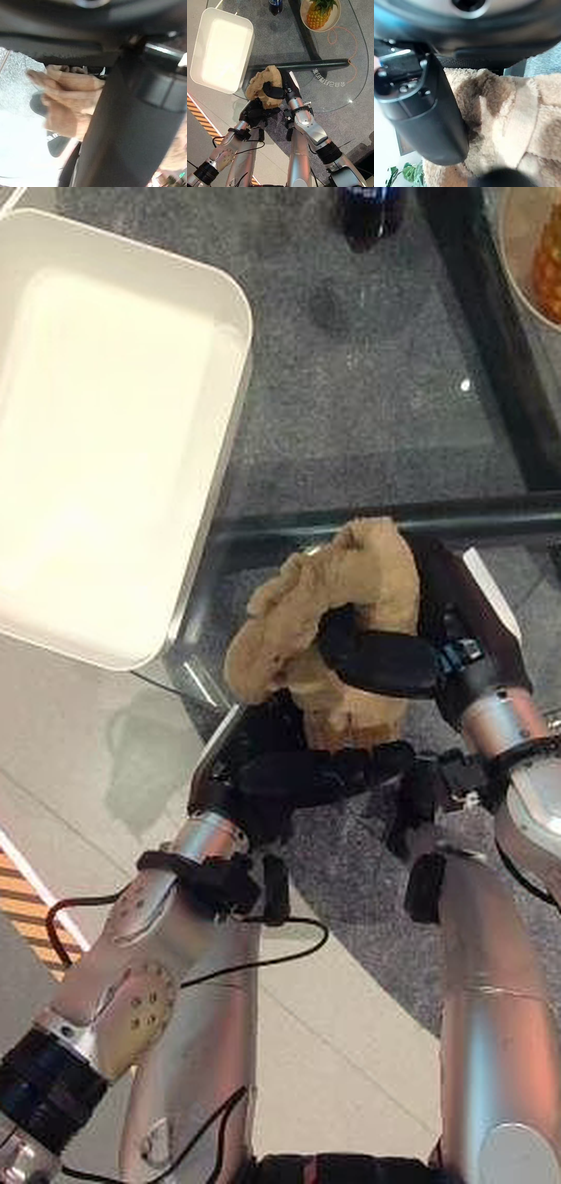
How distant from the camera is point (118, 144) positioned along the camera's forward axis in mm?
60

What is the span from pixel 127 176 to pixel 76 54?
0.217ft

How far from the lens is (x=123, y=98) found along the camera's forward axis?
5.7 cm

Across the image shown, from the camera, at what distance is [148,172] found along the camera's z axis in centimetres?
6.9

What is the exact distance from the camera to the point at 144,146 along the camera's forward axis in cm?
5.9

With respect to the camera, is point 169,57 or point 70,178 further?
point 70,178

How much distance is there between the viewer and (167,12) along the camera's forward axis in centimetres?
4.5

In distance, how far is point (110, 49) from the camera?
0.208 ft

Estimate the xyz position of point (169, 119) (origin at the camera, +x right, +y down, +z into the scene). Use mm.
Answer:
(28, 10, 53)

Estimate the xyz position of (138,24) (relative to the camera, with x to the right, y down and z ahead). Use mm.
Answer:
(14, -22, 48)

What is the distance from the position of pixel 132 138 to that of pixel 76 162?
6.6 cm

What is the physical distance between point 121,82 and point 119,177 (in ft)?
0.161

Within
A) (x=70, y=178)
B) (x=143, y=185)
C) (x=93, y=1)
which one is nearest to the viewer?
(x=93, y=1)

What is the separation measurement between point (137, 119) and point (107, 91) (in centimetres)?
2.1

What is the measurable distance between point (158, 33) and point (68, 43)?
0.110 ft

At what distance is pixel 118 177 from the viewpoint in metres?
0.071

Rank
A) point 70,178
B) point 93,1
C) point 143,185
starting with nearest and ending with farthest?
1. point 93,1
2. point 143,185
3. point 70,178

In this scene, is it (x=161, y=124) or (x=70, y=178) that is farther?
(x=70, y=178)

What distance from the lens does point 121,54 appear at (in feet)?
0.210

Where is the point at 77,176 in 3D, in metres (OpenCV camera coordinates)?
(-0.011, 0.056, 0.089)

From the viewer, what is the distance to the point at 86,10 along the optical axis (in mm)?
46

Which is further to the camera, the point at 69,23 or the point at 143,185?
the point at 143,185
